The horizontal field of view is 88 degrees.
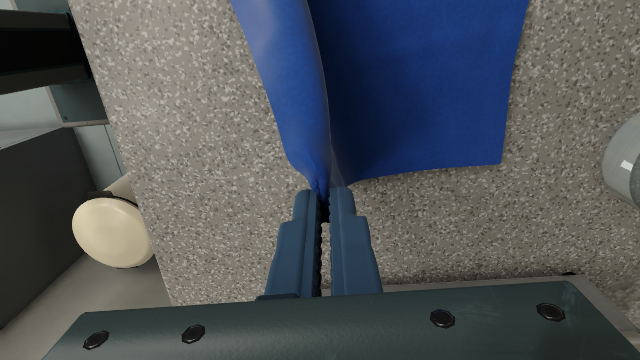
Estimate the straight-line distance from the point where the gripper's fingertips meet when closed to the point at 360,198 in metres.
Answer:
0.174

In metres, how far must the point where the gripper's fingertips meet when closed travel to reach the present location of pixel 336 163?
0.130

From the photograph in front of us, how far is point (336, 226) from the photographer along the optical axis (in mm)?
126

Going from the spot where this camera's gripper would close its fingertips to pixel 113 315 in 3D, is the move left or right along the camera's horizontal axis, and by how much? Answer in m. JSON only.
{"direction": "left", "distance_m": 0.049}

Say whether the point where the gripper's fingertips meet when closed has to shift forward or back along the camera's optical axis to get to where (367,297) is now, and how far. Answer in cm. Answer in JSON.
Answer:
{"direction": "back", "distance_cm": 9.0}

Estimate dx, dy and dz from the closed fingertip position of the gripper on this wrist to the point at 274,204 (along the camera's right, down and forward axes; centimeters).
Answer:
(-4.8, 1.2, 17.4)

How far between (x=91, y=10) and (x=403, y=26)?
0.820 ft

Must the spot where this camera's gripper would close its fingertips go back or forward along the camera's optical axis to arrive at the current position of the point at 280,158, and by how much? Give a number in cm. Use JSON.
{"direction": "forward", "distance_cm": 15.4}

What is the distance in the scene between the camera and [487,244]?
353 millimetres

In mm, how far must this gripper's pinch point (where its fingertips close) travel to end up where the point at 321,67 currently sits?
73

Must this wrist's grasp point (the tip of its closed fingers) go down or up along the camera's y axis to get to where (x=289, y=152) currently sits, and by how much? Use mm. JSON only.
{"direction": "up", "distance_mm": 26}

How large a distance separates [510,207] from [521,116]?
3.64 inches

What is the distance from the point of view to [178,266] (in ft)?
1.217

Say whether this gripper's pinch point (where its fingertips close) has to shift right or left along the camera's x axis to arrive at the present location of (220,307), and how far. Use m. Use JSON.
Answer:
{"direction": "left", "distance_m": 0.025}

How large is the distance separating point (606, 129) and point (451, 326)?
0.340 metres

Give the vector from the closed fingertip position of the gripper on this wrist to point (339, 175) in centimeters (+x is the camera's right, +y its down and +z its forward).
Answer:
(1.4, -1.7, 11.5)

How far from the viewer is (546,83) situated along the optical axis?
28.6cm

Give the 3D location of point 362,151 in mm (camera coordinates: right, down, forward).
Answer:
(39, -26, 310)

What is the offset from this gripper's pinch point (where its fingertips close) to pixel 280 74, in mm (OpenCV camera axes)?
(-23, -67, 10)

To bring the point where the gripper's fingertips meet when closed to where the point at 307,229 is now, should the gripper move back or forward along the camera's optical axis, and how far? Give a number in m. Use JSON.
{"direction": "back", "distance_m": 0.037}
